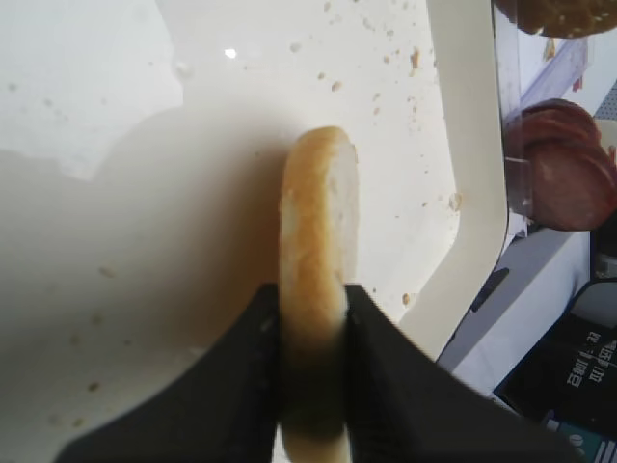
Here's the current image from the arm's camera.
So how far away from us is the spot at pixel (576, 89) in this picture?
0.372 metres.
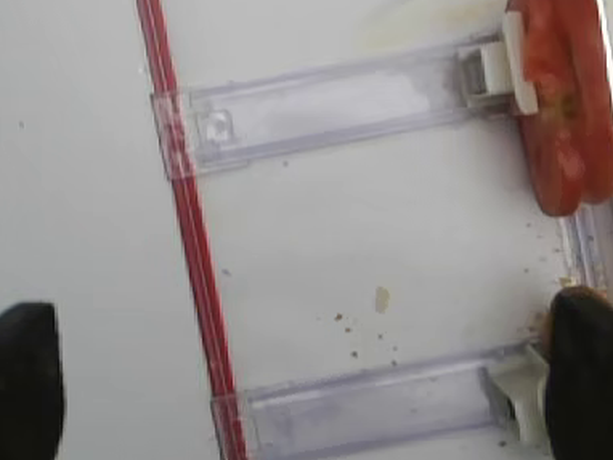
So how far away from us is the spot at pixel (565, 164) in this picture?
0.292 metres.
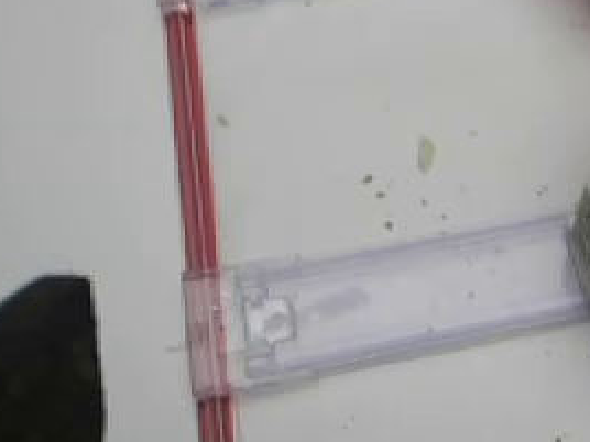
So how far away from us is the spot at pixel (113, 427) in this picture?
0.341 metres.
